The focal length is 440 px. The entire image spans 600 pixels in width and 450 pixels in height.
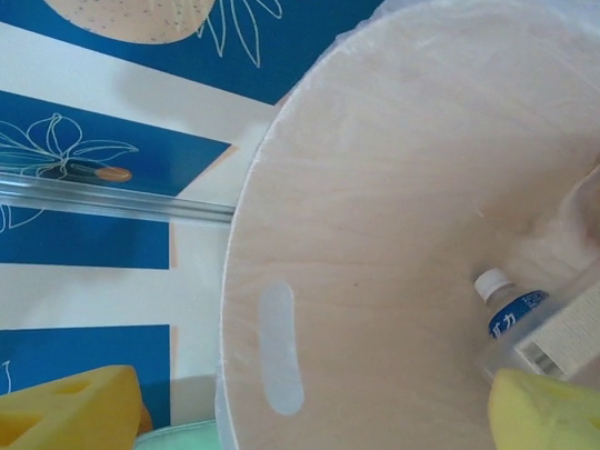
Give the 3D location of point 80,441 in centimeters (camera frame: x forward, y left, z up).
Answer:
(7.1, 3.6, -3.6)

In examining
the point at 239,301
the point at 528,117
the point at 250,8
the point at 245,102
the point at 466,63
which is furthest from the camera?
the point at 245,102

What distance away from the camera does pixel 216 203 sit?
36.82 inches

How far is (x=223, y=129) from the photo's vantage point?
648mm

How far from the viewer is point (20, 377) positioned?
68.3cm

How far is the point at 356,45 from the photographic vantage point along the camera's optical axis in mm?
204

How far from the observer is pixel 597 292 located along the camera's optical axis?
289 millimetres

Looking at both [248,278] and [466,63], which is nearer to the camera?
[466,63]

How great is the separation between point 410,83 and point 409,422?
0.233 m

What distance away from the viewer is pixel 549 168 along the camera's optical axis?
0.320m

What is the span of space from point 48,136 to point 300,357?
0.532 meters

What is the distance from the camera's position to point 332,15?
44.6cm

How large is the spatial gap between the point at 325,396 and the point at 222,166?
537mm

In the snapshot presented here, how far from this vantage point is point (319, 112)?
0.822 ft

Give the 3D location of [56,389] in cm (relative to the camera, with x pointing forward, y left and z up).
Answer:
(7.9, 4.4, -3.0)

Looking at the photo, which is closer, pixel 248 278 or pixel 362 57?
pixel 362 57

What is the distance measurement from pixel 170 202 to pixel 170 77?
1.317 ft

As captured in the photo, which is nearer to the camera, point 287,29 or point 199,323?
point 287,29

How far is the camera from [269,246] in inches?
11.63

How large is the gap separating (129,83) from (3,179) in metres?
0.357

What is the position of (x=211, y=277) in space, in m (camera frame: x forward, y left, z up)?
(0.923, 0.186, -0.110)

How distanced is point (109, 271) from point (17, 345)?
18.3 cm

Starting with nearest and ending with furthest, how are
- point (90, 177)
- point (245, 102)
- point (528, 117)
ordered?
point (528, 117)
point (245, 102)
point (90, 177)
